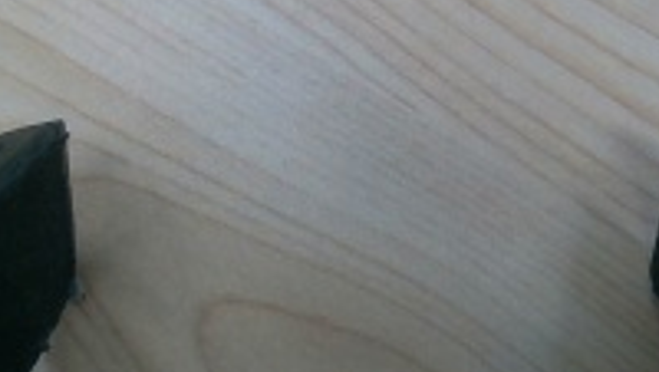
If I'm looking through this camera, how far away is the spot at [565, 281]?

10.2 centimeters

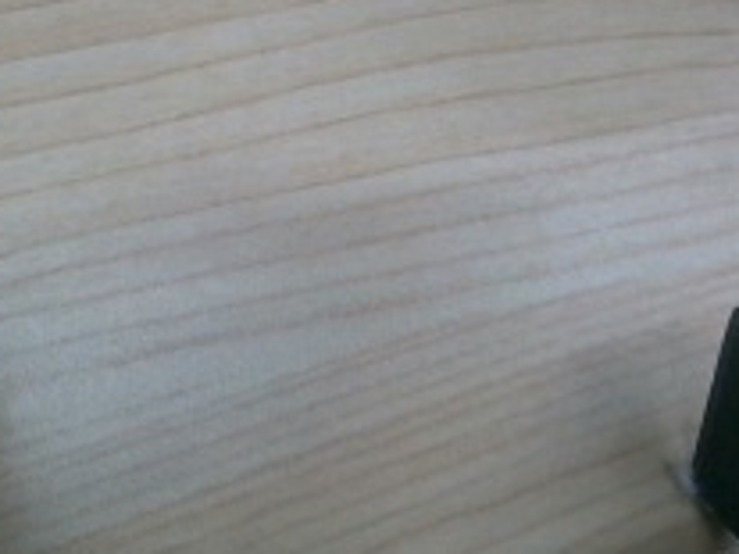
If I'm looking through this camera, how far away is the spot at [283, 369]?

10.2 centimeters

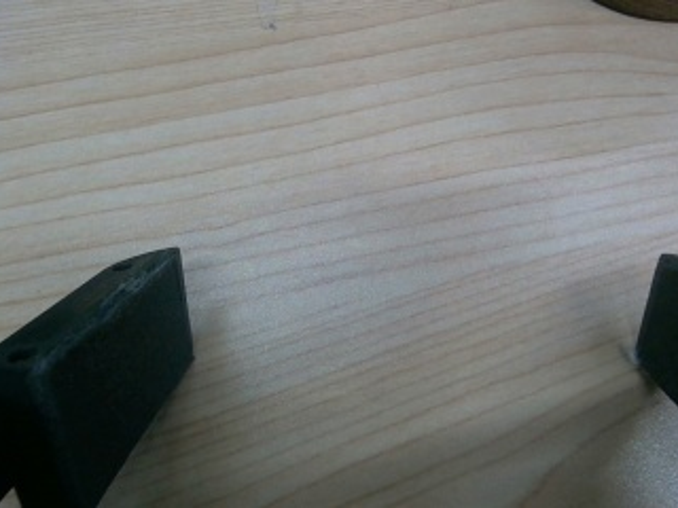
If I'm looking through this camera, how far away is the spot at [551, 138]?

11.7 centimeters

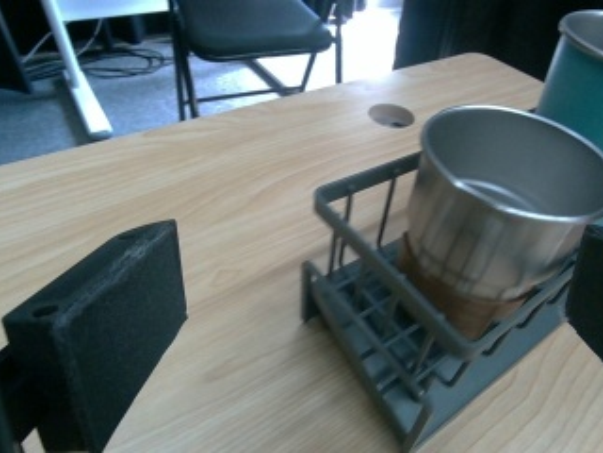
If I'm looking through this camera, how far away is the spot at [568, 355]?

23.4 centimeters

